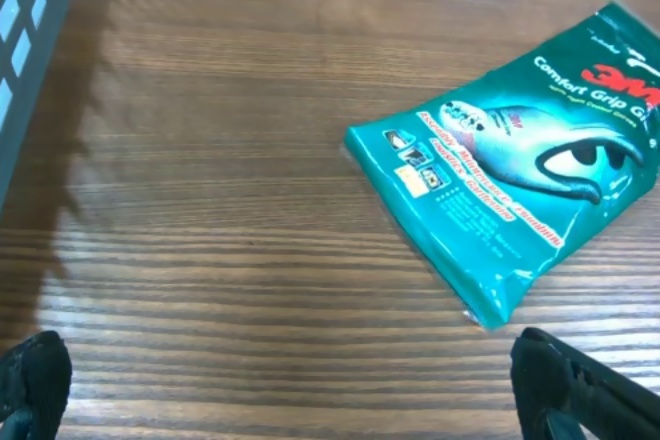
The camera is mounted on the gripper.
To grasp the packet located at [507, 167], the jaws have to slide right.
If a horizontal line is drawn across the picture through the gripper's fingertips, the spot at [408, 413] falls below it.
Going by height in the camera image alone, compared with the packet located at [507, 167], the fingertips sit lower.
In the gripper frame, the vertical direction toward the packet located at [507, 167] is down.
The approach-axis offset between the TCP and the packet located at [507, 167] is 182 mm.
